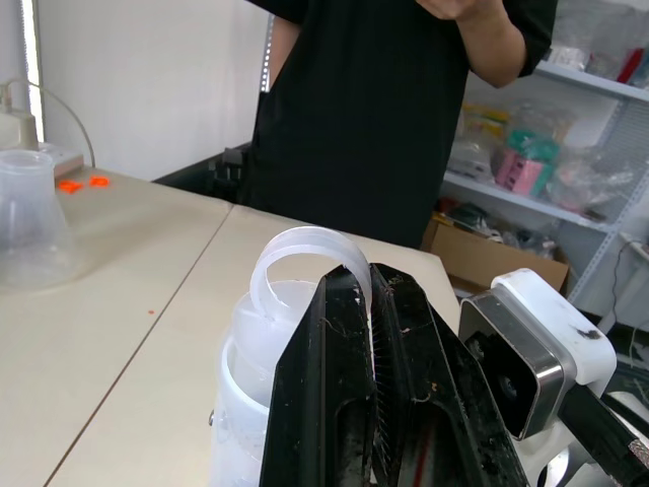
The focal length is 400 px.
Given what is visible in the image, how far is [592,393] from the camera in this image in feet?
0.389

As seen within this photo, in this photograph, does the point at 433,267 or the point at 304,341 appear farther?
the point at 433,267

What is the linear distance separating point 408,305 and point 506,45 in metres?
0.697

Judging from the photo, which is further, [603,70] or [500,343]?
[603,70]

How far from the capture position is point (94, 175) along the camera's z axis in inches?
26.49

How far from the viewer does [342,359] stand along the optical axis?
0.065m

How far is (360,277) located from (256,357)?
0.114ft

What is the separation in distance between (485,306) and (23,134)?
0.698 meters

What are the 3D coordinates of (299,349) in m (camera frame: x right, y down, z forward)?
(-0.004, 0.018, 0.068)

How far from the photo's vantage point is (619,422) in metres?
0.112

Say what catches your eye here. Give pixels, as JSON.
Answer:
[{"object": "plunger ring", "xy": [305, 249]}]

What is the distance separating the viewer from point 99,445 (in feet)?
0.952

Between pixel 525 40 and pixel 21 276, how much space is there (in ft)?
2.582

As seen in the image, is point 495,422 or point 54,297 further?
point 54,297

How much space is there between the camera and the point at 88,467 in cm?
27.6

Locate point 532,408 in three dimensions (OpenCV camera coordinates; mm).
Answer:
(65, 50, 122)

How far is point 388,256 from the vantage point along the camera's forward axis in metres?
0.730

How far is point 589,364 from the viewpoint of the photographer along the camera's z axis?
0.379 ft
